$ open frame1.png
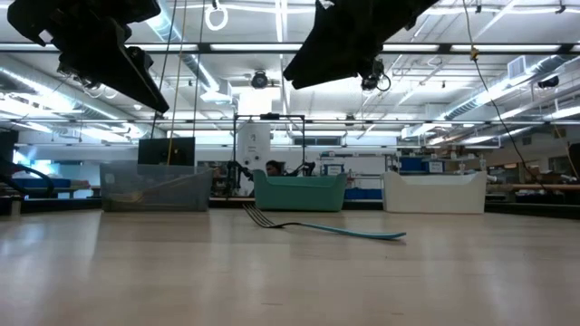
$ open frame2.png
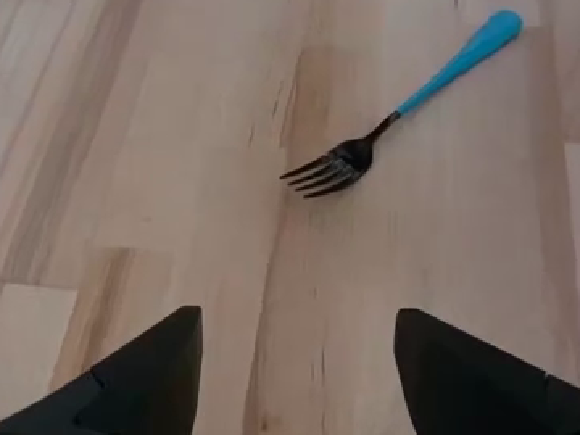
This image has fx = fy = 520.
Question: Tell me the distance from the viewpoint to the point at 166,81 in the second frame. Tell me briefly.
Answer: Around 312 mm.

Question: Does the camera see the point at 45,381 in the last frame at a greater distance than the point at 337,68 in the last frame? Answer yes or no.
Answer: no

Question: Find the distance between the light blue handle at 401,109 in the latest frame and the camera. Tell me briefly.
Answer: It's about 284 mm away.

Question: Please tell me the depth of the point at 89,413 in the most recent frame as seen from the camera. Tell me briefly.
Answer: Approximately 60 mm.

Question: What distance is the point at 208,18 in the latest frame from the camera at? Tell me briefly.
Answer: About 334 mm.

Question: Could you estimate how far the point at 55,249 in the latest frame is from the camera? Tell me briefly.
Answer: Depth: 264 mm.

